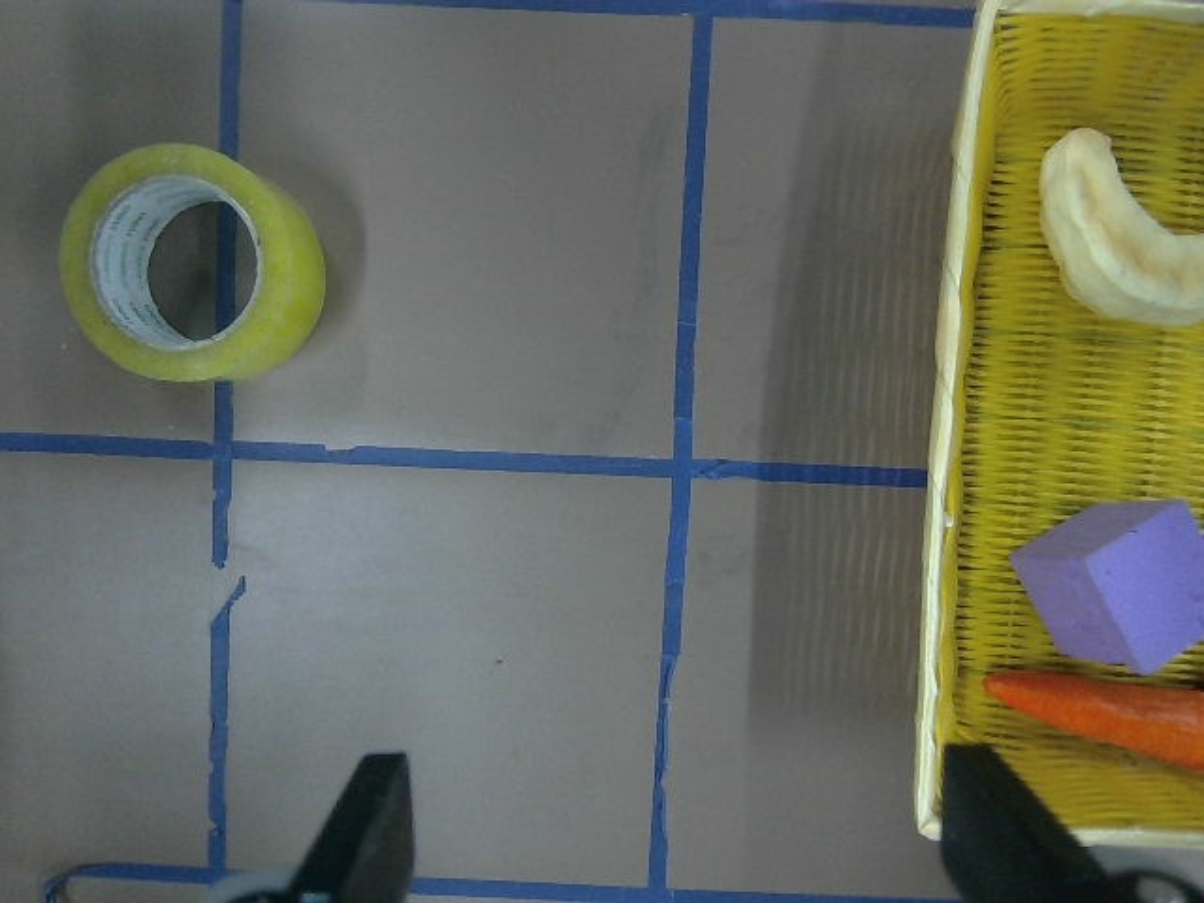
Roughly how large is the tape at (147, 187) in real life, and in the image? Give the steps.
True size ≈ 10.9 cm
Edges: (192, 145), (192, 380)
Size in pixels = 380 − 145 = 235 px
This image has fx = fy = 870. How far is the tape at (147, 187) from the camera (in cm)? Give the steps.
Depth = focal length × true size / size in pixels = 870 × 10.9 / 235 = 40.4 cm
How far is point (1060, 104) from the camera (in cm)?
43.4
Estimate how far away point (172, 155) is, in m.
0.40
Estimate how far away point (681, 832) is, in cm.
47.3
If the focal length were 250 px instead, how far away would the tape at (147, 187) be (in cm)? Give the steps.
Depth = focal length × true size / size in pixels = 250 × 10.9 / 235 = 11.6 cm
